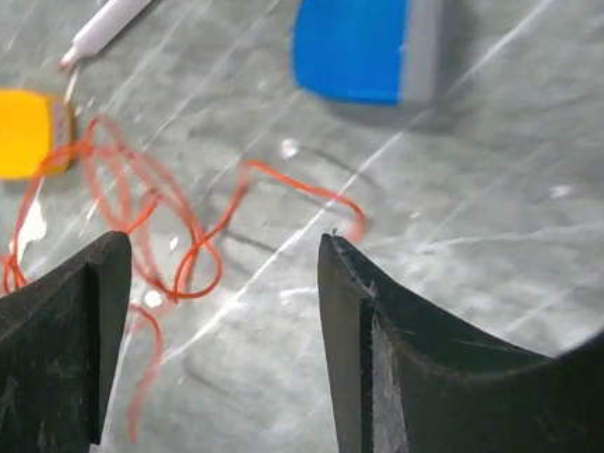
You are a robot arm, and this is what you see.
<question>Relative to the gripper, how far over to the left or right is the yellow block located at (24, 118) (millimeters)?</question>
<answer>Approximately 98 mm to the left.</answer>
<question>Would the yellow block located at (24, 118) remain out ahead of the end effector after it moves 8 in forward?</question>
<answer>Nope</answer>
